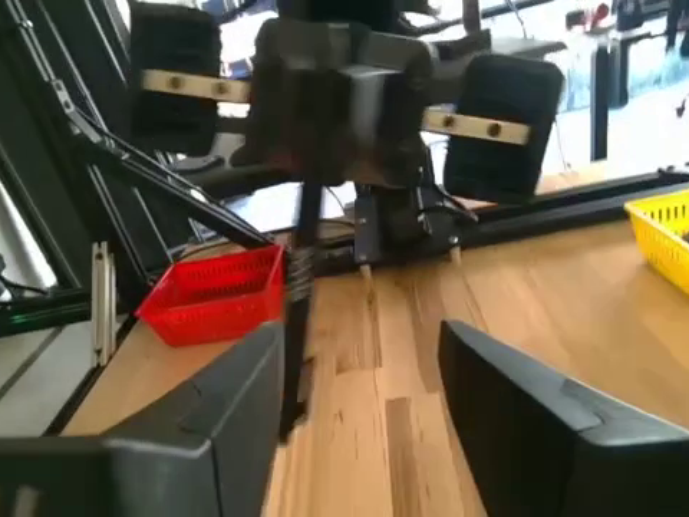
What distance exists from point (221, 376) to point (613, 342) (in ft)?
1.28

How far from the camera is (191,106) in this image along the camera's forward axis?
19.4cm

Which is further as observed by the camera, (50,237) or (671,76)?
(671,76)

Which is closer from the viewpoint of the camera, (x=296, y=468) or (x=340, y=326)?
(x=296, y=468)

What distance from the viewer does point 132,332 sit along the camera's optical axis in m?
0.56

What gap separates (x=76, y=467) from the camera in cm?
3.4

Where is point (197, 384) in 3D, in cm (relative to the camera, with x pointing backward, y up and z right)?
(-7.1, -2.0, -2.3)

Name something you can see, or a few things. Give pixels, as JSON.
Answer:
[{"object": "dark stick", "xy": [297, 308]}]

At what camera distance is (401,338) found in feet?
1.46

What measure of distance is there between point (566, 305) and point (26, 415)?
2099mm

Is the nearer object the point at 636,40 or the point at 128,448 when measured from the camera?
the point at 128,448

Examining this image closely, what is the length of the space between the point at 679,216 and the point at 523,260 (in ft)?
0.48

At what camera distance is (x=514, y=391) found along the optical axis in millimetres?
73

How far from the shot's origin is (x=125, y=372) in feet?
1.61

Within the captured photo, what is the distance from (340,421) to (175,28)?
0.30 metres

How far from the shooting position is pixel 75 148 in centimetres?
50.5

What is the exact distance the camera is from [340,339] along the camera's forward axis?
0.46m

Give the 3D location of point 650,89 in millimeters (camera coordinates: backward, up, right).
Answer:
(-3091, 1095, 1985)
